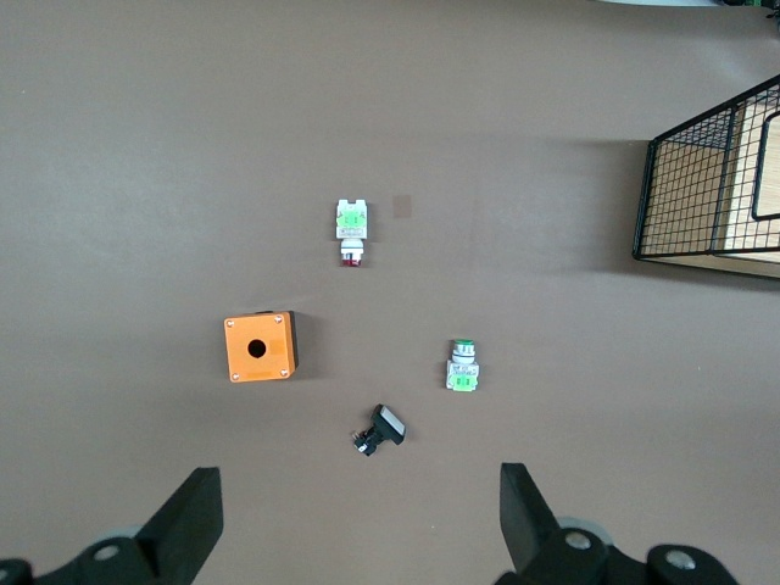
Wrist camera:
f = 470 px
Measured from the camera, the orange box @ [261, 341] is 56.5 centimeters away.
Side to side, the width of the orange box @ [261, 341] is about 8.0 centimeters.
